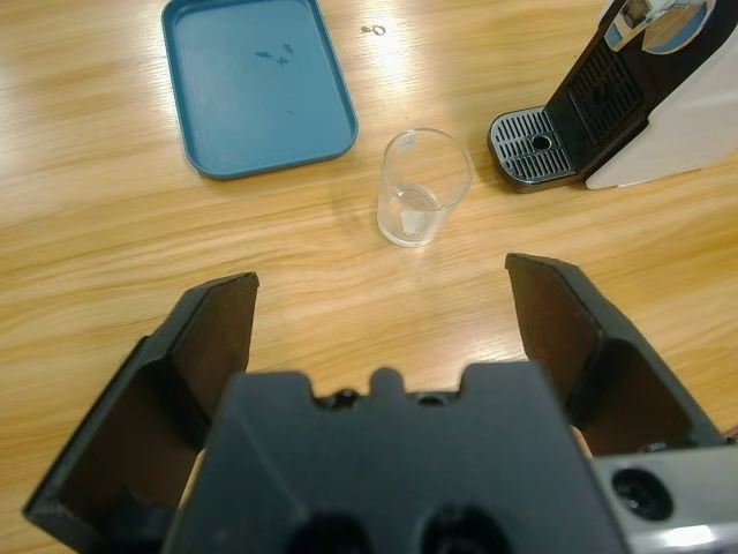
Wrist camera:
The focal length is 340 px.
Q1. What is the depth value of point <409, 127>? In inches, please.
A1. roughly 15 inches

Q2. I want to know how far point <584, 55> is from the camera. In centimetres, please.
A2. roughly 30 centimetres

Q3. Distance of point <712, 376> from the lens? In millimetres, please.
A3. roughly 333 millimetres

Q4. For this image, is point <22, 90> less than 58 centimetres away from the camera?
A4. yes

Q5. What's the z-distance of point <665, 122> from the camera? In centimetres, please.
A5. roughly 27 centimetres

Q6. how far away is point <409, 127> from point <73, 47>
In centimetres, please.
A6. roughly 38 centimetres

